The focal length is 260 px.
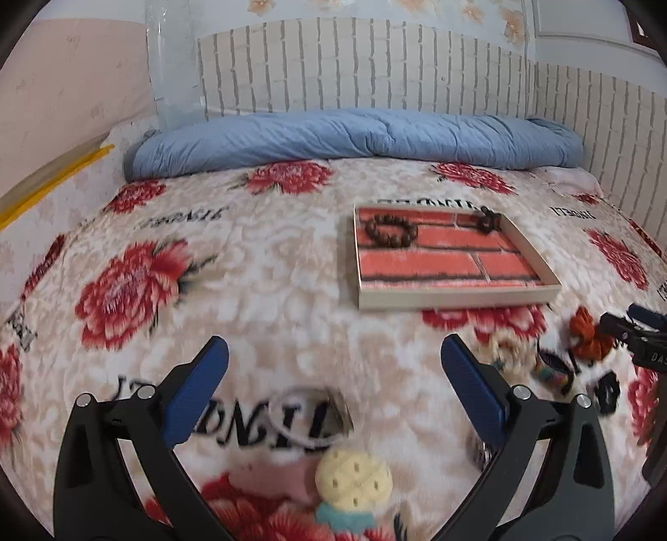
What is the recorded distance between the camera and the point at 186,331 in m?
0.287

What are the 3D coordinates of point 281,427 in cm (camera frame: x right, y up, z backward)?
(-4.8, -14.7, -20.6)

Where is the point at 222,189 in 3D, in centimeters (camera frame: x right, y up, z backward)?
(-30.6, 22.3, -64.6)

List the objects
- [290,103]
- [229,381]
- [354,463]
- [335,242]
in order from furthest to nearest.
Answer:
[290,103]
[335,242]
[229,381]
[354,463]

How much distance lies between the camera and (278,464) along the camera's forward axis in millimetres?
175

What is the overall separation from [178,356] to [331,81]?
121.7cm

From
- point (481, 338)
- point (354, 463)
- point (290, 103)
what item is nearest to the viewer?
point (354, 463)

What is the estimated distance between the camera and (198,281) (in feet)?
1.173

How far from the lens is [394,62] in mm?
906

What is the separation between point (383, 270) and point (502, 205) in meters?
0.425

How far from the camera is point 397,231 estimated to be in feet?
1.485

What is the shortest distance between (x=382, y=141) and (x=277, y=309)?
69.6cm

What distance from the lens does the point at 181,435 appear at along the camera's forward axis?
6.1cm

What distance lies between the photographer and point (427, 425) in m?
0.203

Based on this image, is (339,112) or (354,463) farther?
(339,112)

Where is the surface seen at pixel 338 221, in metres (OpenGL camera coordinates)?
(0.010, 0.091, -0.481)

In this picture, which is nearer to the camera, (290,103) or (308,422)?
(308,422)

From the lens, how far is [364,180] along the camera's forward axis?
0.652 m

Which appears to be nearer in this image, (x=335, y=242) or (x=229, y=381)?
(x=229, y=381)

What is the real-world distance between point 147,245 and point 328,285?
1.315 feet

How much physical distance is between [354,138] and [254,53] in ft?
2.339

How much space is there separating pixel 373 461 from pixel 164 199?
81.1 centimetres

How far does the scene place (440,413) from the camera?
211 millimetres
